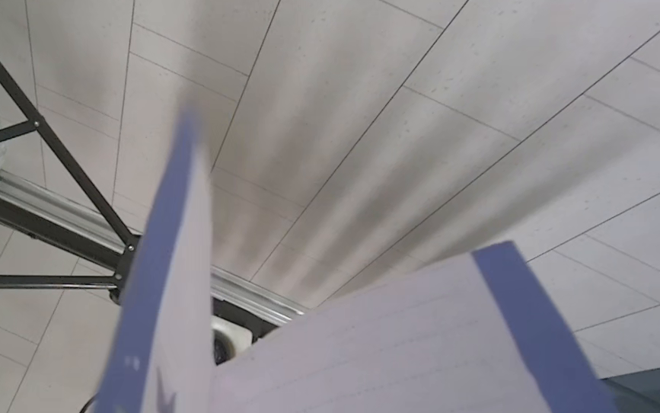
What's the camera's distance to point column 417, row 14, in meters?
0.478 meters
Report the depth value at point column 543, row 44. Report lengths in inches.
19.1 inches
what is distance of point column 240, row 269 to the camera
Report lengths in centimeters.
84.9 centimeters
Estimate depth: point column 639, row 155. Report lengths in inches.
21.6 inches
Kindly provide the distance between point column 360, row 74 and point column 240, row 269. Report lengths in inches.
16.6 inches
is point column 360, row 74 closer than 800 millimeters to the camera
Yes
